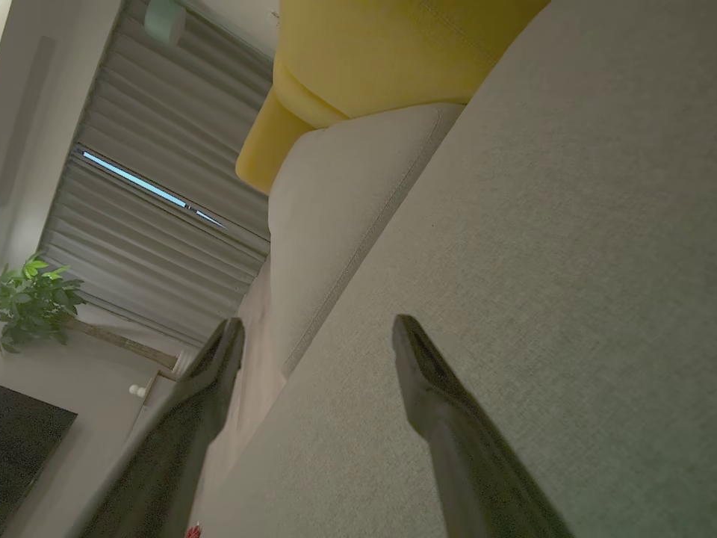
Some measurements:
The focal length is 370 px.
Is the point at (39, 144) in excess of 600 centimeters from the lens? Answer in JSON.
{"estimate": false}
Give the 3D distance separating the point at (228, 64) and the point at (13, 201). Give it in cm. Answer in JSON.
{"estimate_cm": 229}
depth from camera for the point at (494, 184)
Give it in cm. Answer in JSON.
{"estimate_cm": 28}
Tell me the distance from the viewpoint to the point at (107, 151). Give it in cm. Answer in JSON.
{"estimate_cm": 314}
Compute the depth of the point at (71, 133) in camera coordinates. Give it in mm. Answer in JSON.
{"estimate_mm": 2984}
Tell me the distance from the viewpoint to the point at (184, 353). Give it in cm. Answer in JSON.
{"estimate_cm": 326}
